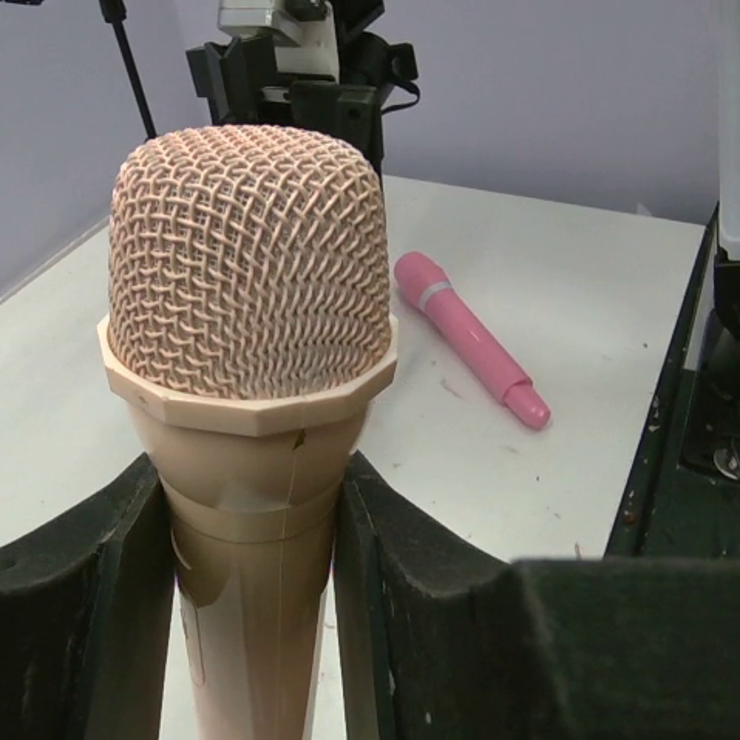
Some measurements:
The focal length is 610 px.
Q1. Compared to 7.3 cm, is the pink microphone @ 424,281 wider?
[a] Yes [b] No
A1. b

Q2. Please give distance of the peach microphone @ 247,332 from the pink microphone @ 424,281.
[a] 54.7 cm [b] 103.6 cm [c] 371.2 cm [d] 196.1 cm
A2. a

